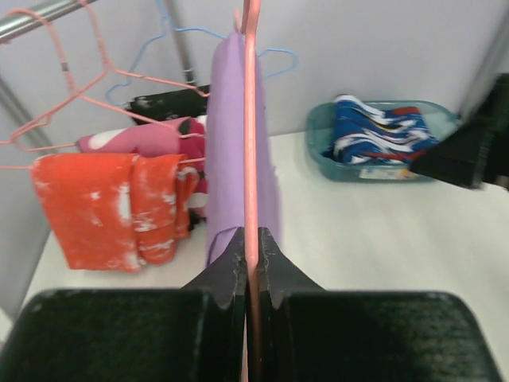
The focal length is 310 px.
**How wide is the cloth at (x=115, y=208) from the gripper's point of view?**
About 25.3 cm

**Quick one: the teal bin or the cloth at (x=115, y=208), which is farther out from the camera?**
The teal bin

